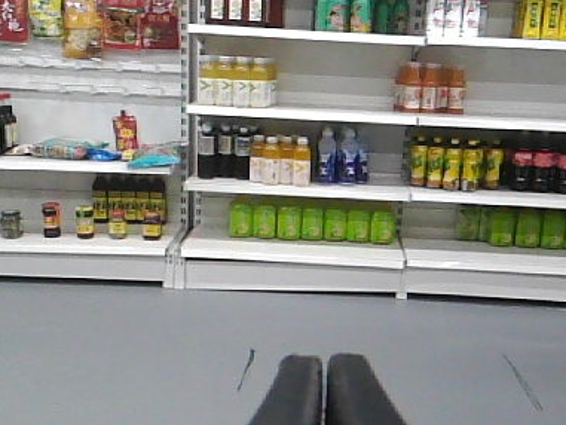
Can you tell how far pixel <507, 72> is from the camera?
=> approximately 10 feet
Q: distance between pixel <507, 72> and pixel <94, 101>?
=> approximately 6 feet
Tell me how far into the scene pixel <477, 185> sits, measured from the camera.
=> approximately 10 feet
